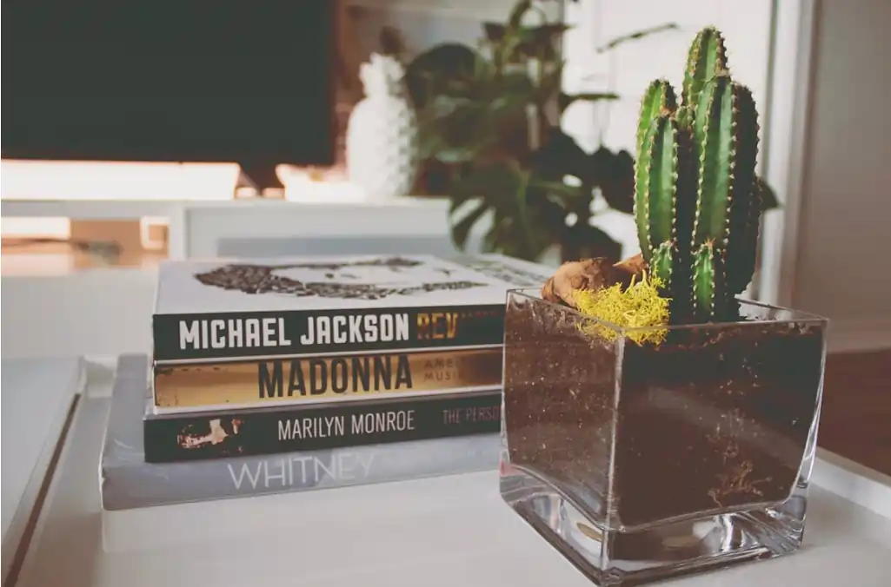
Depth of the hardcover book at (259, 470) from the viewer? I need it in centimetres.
66.9 centimetres
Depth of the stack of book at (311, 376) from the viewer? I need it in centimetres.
67.9 centimetres
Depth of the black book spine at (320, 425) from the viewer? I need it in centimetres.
67.9 centimetres
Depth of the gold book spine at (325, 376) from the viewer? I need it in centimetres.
68.1 centimetres
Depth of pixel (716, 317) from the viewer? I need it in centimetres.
58.8 centimetres
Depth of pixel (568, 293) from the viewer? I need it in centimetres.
61.7 centimetres
